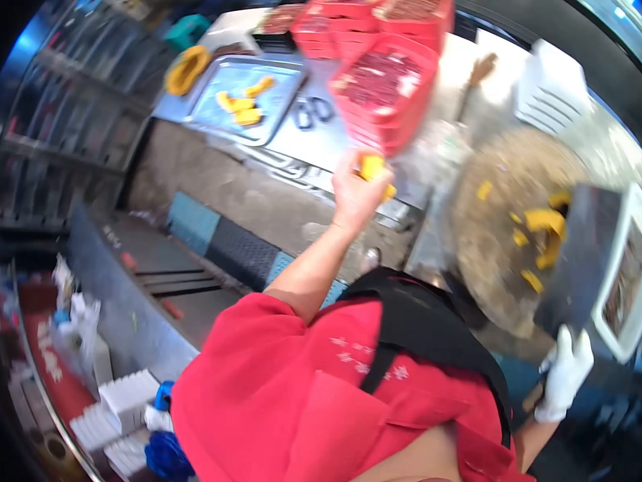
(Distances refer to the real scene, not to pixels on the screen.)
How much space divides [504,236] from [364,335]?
1.020 feet

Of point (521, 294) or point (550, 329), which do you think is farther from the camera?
point (521, 294)

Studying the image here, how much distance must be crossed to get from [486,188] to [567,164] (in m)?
0.230

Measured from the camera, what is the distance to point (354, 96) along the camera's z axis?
340mm

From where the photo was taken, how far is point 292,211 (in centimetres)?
133.9

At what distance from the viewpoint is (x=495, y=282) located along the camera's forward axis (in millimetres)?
337

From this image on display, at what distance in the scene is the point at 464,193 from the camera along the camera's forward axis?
36.4cm

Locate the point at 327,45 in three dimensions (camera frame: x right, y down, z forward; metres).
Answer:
(0.003, -0.469, 0.457)

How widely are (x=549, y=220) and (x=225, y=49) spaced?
0.988m

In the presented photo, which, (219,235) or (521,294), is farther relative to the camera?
(219,235)

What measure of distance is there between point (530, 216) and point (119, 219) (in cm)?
249.0

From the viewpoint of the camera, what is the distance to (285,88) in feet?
1.758

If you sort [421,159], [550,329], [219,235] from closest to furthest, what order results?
1. [550,329]
2. [421,159]
3. [219,235]

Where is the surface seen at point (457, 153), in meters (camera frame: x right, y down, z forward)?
(0.264, -0.172, 0.407)

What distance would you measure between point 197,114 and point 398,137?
0.597 m

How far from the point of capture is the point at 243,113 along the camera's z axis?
54.2cm

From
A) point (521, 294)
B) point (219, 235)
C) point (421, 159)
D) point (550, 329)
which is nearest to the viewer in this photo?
point (550, 329)

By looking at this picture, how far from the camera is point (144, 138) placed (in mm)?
1531

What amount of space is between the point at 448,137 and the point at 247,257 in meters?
1.245

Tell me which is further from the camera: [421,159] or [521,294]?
[421,159]

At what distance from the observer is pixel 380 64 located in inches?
13.24

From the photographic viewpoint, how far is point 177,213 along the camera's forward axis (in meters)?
1.559

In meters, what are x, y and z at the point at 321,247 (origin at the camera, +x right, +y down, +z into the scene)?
(0.000, 0.010, 0.346)
